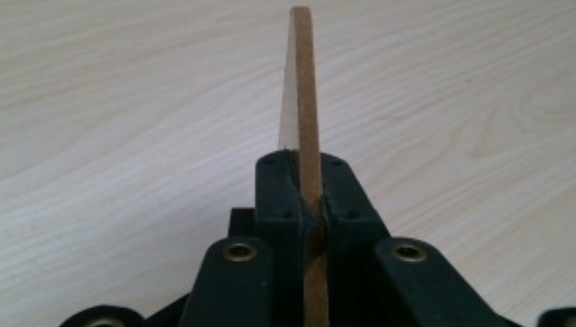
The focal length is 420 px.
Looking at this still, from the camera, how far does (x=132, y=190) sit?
246mm

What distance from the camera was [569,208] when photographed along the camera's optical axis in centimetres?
32.2

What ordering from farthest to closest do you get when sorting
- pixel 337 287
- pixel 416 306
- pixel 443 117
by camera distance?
pixel 443 117, pixel 337 287, pixel 416 306

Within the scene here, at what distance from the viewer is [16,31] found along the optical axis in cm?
28.5

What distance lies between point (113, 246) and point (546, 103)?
0.371 meters

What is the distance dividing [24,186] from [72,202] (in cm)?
2.9

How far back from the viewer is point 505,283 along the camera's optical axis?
27.4 cm

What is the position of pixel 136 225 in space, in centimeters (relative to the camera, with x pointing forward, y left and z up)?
(23.6, 8.8, -3.6)

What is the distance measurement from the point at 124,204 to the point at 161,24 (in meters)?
0.155

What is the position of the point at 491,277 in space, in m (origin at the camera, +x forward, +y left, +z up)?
(0.274, -0.130, -0.073)

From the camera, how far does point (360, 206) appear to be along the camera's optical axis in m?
0.086

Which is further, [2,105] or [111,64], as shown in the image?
[111,64]

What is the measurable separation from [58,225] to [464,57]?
1.160ft

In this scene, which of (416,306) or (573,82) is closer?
(416,306)

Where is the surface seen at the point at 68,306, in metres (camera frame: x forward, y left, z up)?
(0.205, 0.112, -0.073)

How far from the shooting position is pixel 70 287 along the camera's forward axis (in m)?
0.210

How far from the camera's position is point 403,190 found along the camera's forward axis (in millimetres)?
295

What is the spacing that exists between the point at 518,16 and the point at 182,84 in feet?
1.168

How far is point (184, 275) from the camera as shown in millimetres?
228

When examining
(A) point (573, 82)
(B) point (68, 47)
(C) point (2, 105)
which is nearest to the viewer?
(C) point (2, 105)

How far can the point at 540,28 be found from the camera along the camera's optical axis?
0.439m

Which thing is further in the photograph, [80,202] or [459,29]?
[459,29]

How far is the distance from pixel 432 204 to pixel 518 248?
0.211ft
